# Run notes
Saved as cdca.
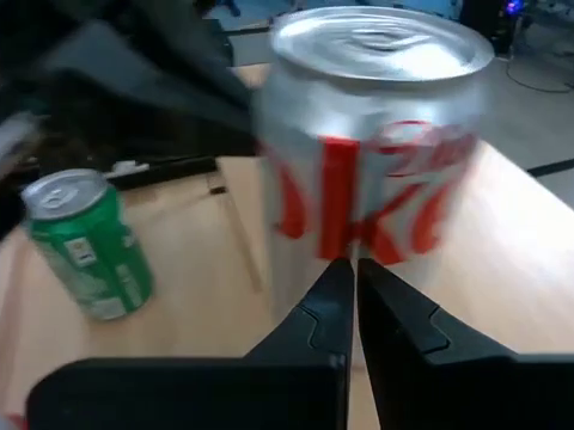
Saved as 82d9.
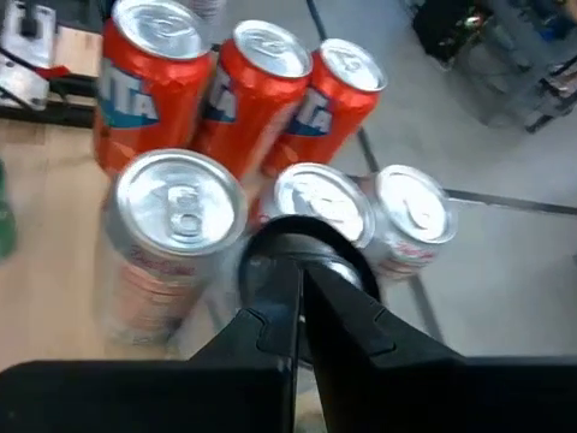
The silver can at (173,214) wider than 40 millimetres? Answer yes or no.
Yes.
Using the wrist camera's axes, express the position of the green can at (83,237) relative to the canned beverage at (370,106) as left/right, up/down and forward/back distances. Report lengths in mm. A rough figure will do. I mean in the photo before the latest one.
left by 179, down by 45 and forward by 164
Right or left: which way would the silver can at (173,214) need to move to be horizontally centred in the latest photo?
right
